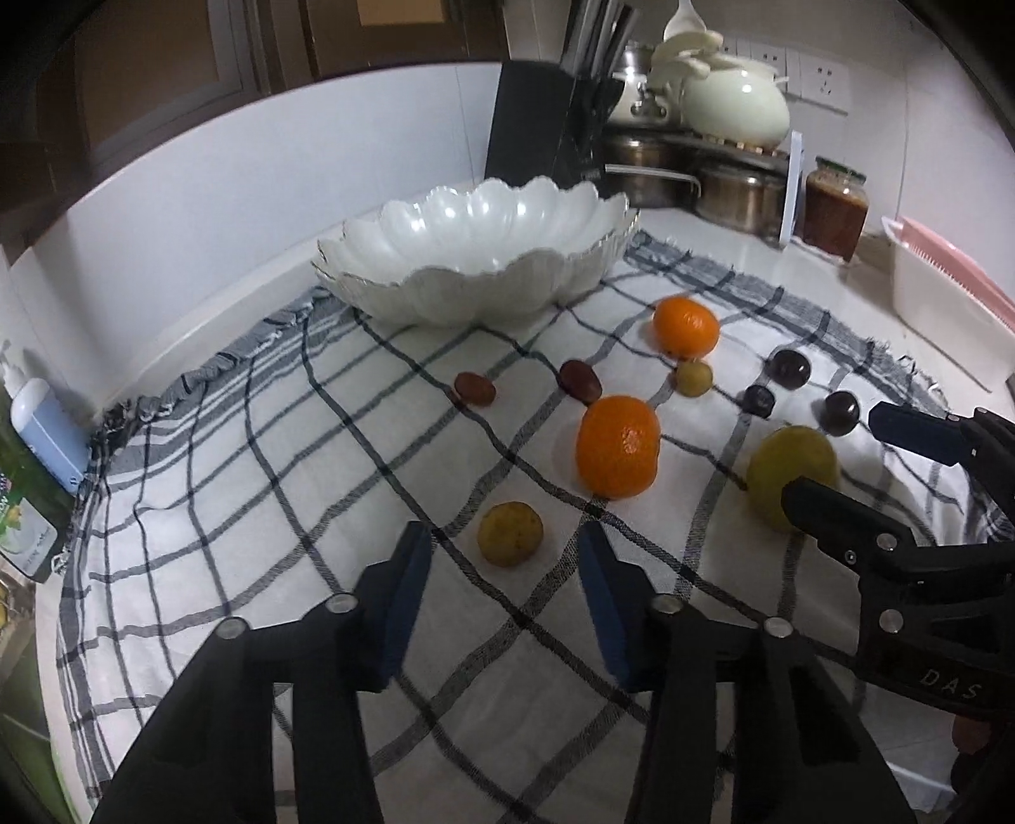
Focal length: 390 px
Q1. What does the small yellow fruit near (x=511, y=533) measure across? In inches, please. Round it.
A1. around 1 inch

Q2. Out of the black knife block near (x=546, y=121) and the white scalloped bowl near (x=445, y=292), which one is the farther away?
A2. the black knife block

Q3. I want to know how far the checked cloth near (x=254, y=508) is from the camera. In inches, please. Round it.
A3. around 7 inches

